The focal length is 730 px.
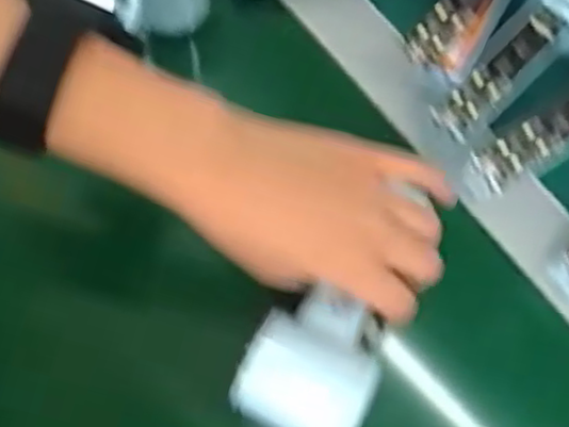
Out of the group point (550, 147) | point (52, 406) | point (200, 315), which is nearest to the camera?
point (550, 147)

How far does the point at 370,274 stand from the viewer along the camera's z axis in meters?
0.340

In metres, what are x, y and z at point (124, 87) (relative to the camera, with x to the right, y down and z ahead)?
(-0.063, -0.049, 0.285)

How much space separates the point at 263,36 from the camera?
46.6 centimetres

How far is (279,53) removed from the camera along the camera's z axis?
18.36 inches

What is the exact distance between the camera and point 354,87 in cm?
46.2

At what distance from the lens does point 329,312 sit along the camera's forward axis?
0.369 meters

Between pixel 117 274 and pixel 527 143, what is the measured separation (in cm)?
30.1

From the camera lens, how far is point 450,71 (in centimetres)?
42.0

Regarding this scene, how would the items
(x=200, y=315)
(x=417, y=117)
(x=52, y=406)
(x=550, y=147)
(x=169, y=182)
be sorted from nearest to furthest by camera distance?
(x=169, y=182), (x=550, y=147), (x=417, y=117), (x=200, y=315), (x=52, y=406)

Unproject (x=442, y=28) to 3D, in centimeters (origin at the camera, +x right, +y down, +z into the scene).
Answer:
(8.8, -10.3, 42.5)

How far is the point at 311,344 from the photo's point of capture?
35.1cm

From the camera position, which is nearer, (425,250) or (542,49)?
(425,250)

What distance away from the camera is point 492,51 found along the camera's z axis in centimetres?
42.4

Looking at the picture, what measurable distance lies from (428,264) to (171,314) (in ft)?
0.828

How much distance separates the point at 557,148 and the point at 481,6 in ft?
0.300

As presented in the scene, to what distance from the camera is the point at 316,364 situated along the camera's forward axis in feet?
1.137

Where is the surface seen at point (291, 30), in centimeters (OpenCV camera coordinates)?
(0.3, -11.3, 46.6)

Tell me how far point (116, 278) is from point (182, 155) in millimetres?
280

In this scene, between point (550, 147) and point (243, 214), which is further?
point (550, 147)

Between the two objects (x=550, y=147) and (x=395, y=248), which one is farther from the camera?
(x=550, y=147)

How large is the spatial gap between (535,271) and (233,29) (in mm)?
232

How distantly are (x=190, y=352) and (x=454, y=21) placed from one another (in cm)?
43.6
